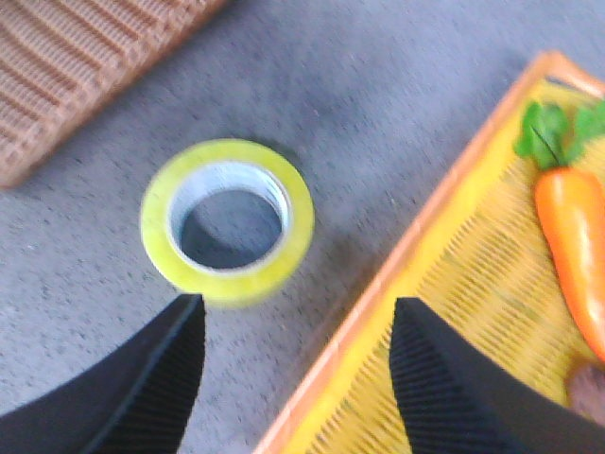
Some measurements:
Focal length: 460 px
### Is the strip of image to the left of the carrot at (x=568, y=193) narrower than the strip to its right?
no

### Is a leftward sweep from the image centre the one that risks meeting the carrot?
no

